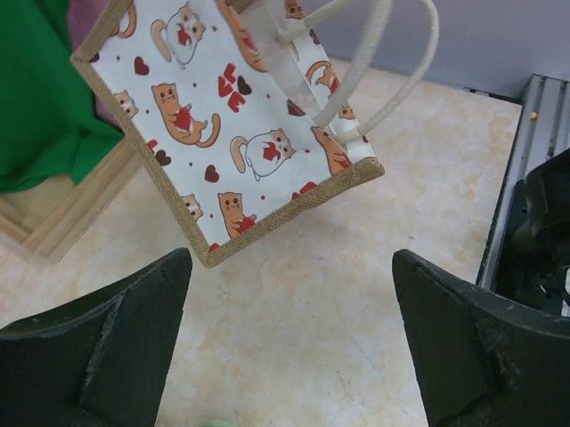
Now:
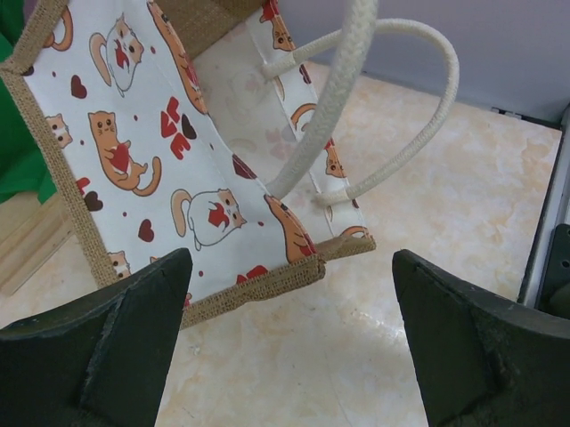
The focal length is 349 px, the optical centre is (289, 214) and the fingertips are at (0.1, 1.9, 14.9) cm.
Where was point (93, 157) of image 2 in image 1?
[158, 122]
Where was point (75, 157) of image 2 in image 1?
[142, 124]
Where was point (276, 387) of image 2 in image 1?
[294, 320]
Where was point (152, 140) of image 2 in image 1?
[211, 100]
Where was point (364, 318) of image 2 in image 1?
[364, 263]
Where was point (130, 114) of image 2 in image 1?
[189, 82]
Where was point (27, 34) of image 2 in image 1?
[97, 27]
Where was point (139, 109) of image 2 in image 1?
[198, 77]
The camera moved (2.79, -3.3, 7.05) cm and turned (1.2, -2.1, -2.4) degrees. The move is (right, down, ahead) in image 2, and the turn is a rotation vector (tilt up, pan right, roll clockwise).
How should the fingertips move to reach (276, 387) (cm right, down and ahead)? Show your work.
Match in image 1: (294, 320)
Lens distortion: small
Corrected for the turn = (294, 320) rotated by (-1.2, 2.1, 2.4) degrees = (302, 329)
Shift in y = 329 - 387 = -58 px
Pixels from centre = 329 - 214 = 115 px
Depth = (focal length * move down - pixels from centre * move ahead) / shift = (349 * (-3.3) - 115 * 7.05) / (-58) = (-1151.7 - 810.75) / (-58) = -1962.45 / (-58) = 33.8 cm
Right of the camera ~ -1.3 cm
Down from the camera ~ 16.9 cm
From the fingertips = (right, down, depth) - fingertips = (-1.3, 16.9, 33.8) - (0.1, 1.9, 14.9) = (-1.4, 15.0, 18.9) cm
Between the fingers? no
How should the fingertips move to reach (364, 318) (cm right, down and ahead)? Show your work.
Match in image 1: (364, 263)
Lens distortion: small
Corrected for the turn = (364, 263) rotated by (-1.2, 2.1, 2.4) degrees = (375, 274)
Shift in y = 274 - 318 = -44 px
Pixels from centre = 274 - 214 = 60 px
Depth = (focal length * move down - pixels from centre * move ahead) / shift = (349 * (-3.3) - 60 * 7.05) / (-44) = (-1151.7 - 423) / (-44) = -1574.7 / (-44) = 35.8 cm
Right of the camera ~ 7.7 cm
Down from the camera ~ 10.8 cm
From the fingertips = (right, down, depth) - fingertips = (7.7, 10.8, 35.8) - (0.1, 1.9, 14.9) = (7.6, 8.9, 20.9) cm
Between the fingers? no
